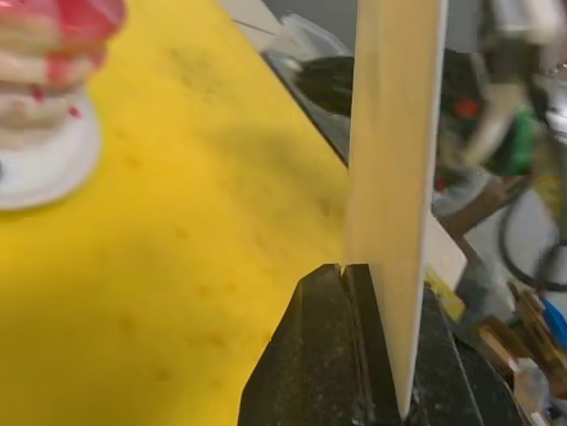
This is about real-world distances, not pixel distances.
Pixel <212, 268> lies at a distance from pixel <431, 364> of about 18.1 cm.
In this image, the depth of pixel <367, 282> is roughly 7.7 cm.
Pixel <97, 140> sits 21.8 cm from the camera.
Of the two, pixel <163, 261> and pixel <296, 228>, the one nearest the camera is pixel <163, 261>.
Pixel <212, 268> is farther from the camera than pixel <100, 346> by 6.9 cm.
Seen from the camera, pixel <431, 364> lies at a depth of 6.3 cm.
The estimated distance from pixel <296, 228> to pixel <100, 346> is 17.0 cm.
